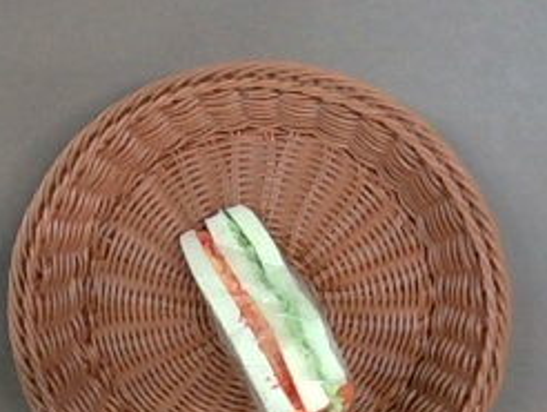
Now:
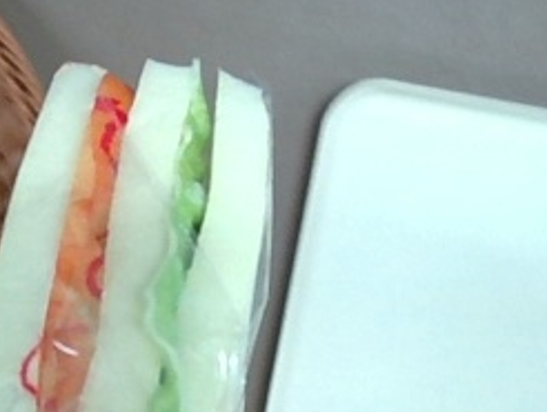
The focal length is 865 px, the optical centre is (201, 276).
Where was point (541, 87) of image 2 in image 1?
out of view
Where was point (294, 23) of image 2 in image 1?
out of view
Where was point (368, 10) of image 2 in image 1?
out of view
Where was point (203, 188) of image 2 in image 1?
out of view
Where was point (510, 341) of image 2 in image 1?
out of view
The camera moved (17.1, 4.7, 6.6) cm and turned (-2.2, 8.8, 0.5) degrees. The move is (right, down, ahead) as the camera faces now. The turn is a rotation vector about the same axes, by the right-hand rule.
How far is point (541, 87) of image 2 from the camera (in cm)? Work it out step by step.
Match in image 1: out of view, so can't triangulate
Depth ~ 50.8 cm
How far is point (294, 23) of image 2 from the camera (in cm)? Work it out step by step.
Match in image 1: out of view, so can't triangulate
Depth ~ 49.0 cm
